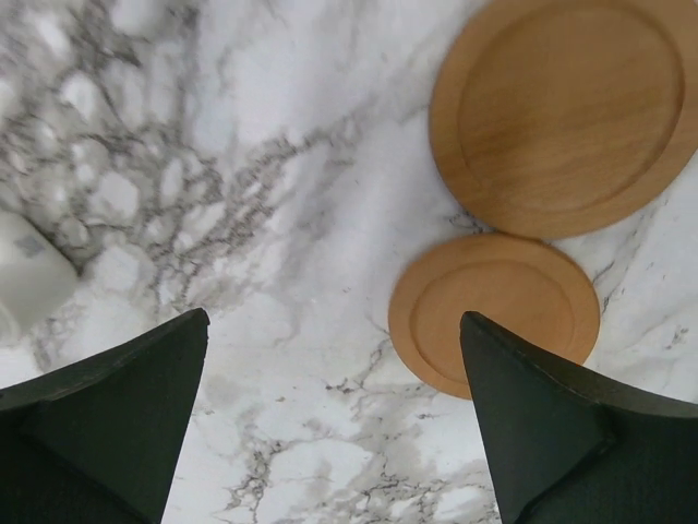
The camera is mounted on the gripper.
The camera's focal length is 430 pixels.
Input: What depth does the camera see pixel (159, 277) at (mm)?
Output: 224 mm
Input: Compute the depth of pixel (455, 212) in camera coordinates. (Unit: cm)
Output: 17.5 cm
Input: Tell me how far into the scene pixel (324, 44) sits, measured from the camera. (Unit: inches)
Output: 6.1 in
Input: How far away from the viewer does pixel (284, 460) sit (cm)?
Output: 27.8 cm
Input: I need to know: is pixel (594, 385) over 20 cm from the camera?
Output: No
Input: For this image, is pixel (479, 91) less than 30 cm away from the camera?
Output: Yes
